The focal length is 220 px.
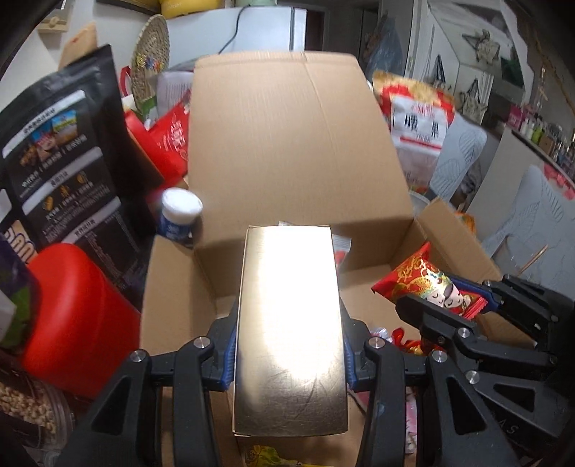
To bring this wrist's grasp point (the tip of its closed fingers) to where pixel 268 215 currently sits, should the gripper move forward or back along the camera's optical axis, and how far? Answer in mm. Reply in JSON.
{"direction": "forward", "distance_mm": 58}

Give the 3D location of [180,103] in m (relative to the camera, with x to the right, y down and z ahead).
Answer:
(-0.171, -0.226, 0.274)

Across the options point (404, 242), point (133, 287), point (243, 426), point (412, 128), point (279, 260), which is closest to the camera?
point (243, 426)

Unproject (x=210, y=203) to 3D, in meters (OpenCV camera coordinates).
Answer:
(-0.065, -0.034, 0.180)

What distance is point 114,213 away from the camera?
0.147 m

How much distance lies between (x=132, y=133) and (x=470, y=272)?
0.327m

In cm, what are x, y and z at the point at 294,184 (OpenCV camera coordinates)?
(0.7, -5.3, 19.6)

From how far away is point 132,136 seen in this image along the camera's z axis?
5.33 inches

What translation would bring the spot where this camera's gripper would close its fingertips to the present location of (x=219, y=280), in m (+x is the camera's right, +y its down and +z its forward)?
(-0.068, 0.003, 0.083)

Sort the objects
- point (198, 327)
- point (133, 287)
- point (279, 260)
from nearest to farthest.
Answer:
1. point (279, 260)
2. point (198, 327)
3. point (133, 287)

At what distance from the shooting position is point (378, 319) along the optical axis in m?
0.226

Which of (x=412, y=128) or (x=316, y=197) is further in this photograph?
(x=412, y=128)

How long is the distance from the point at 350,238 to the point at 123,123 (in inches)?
9.33

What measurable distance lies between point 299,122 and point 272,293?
185 millimetres

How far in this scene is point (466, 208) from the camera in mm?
1365

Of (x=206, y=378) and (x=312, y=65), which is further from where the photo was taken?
(x=312, y=65)

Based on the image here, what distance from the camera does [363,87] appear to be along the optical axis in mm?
225

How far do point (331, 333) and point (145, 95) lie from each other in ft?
1.613

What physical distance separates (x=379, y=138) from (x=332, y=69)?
11.8 centimetres

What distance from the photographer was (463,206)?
1.376 metres

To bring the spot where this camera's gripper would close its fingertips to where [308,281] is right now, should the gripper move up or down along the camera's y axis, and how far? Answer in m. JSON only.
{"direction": "up", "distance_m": 0.018}

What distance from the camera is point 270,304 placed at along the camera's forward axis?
0.295 feet

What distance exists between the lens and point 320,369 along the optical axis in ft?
0.243

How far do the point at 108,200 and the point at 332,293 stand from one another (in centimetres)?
18.4

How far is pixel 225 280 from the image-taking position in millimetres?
216

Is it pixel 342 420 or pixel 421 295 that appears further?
pixel 421 295

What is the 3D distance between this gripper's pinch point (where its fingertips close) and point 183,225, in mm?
97
